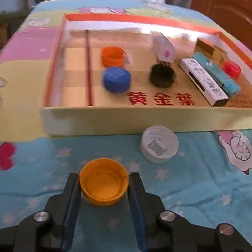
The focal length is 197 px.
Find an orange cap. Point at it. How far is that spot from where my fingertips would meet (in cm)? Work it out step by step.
Where the fingertips would meet: at (104, 179), depth ≈ 13.1 cm
Orange cap: at (104, 186), depth ≈ 12.2 cm
Ahead = object depth - fingertip depth = 12.2 - 13.1 = -0.9 cm
Right of the fingertips ≈ 0.0 cm
Down from the fingertips ≈ 0.3 cm
Total distance = sqrt(ahead^2 + right^2 + down^2) = sqrt((-0.9)^2 + 0.0^2 + 0.3^2) = 0.9 cm
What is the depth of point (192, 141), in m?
0.166
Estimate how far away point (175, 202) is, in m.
0.130
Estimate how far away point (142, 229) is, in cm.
7.5
